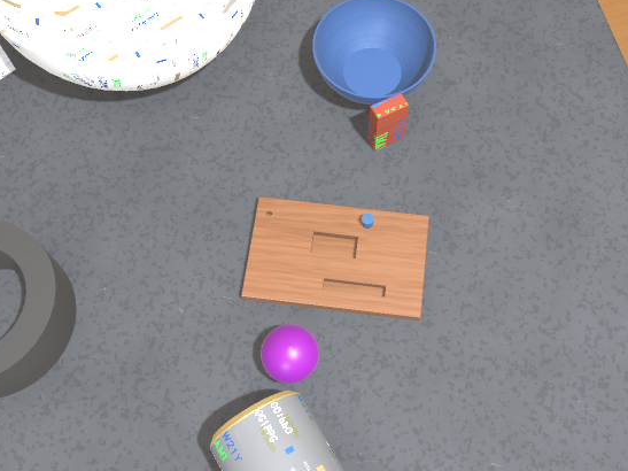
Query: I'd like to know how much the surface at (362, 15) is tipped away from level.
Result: around 63°
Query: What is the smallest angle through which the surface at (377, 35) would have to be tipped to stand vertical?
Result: around 43°
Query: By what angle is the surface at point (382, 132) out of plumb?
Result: around 0°
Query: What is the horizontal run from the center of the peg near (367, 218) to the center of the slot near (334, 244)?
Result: around 30 millimetres
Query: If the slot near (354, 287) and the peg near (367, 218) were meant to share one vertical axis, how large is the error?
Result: around 51 millimetres
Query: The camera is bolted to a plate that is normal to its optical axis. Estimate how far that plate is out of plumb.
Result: around 68°
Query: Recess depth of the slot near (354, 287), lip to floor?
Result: around 6 millimetres
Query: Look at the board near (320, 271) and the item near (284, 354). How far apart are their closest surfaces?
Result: around 21 millimetres
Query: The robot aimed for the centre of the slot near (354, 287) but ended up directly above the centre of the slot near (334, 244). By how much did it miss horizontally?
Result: around 36 millimetres
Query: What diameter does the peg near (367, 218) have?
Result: around 9 millimetres
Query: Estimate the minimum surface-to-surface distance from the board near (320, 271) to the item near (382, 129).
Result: around 53 millimetres
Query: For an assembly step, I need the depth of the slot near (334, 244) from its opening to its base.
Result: around 7 millimetres
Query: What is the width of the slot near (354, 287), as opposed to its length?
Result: around 9 millimetres
